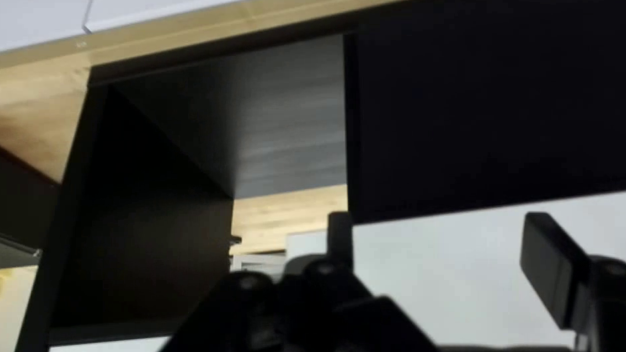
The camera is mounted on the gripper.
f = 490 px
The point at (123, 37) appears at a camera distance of 68.1 centimetres.
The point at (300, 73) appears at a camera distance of 66.8 centimetres.
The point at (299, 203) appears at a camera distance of 100.8 centimetres.
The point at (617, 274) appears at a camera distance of 11.5 centimetres.
